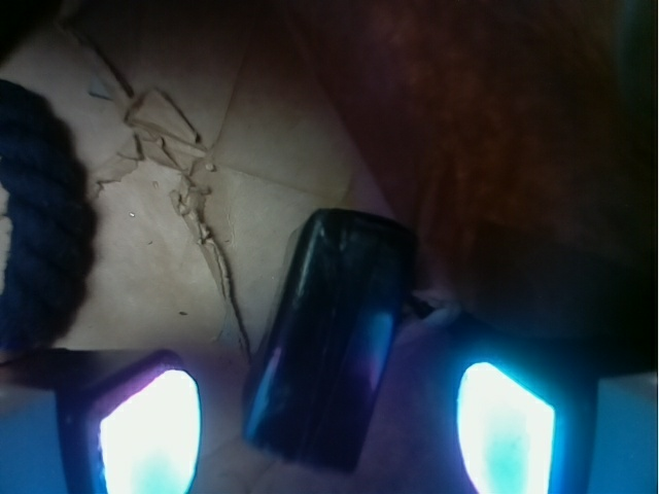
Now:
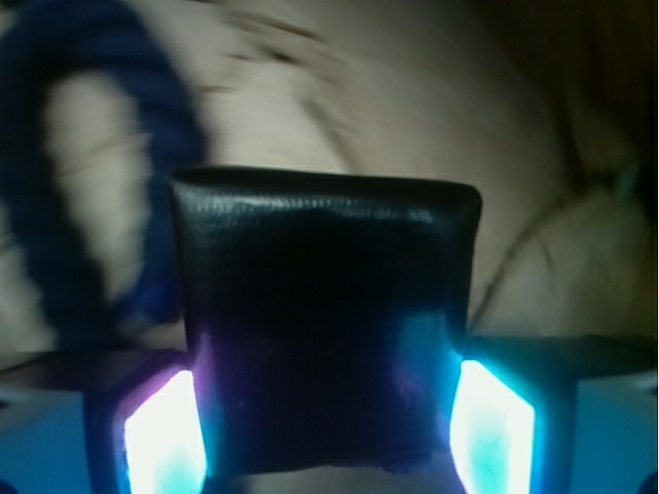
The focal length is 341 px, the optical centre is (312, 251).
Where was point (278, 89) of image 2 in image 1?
[149, 185]
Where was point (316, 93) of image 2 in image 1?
[185, 193]
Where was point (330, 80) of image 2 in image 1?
[200, 183]
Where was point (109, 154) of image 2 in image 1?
out of view
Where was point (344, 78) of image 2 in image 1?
[214, 183]
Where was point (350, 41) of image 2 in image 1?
[226, 148]
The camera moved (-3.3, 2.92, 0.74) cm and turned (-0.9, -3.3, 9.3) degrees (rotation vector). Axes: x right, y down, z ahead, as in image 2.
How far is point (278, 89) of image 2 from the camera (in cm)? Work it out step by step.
In image 1: (149, 185)
Lens distortion: small
Without the rotation = (149, 185) rotated by (0.9, 3.3, -9.3) degrees = (163, 206)
Disparity in y = 206 − 89 = 117 px
Pixels from centre = 206 − 251 = -45 px
Depth = (focal length × move down − pixels from centre × move ahead) ÷ disparity = (341 × 2.92 − (-45) × 0.74) ÷ 117 = (995.72 − (-33.3)) ÷ 117 = 1029.02 ÷ 117 = 8.8 cm
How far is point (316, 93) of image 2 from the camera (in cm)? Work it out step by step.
In image 1: (185, 193)
Lens distortion: small
Without the rotation = (185, 193) rotated by (0.9, 3.3, -9.3) degrees = (199, 208)
Disparity in x = 199 − 316 = -117 px
Pixels from centre = 199 − 312 = -113 px
Depth = (focal length × move right − pixels from centre × move ahead) ÷ disparity = (341 × (-3.3) − (-113) × 0.74) ÷ (-117) = (-1125.3 − (-83.62)) ÷ (-117) = -1041.68 ÷ (-117) = 8.9 cm
